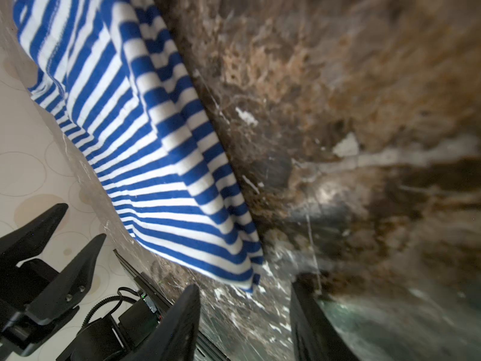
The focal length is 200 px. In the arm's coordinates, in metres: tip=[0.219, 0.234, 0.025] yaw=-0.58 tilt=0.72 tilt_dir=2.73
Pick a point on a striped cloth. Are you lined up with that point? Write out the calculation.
Striped cloth: pixel (114, 87)
Going straight down, the gripper lands at: (264, 272)
Error right in the picture ≈ -0.088 m
Error up in the picture ≈ 0.075 m
Picture right, in the arm's axes = (cos(yaw), sin(yaw)) = (cos(-0.58), sin(-0.58)) = (0.836, -0.548)
Picture up, in the arm's axes = (-sin(yaw), cos(yaw)) = (0.548, 0.836)
Move = error right * picture right + error up * picture up = -0.088 * (0.836, -0.548) + 0.075 * (0.548, 0.836) = (-0.032, 0.111) m
Goal = tip + move = (0.219, 0.234) + (-0.032, 0.111) = (0.187, 0.345) m
Distance to move = sqrt((-0.032)^2 + 0.111^2) = 0.116 m
Lined up (within 0.02 m)? 0.116 >= 0.02, so no
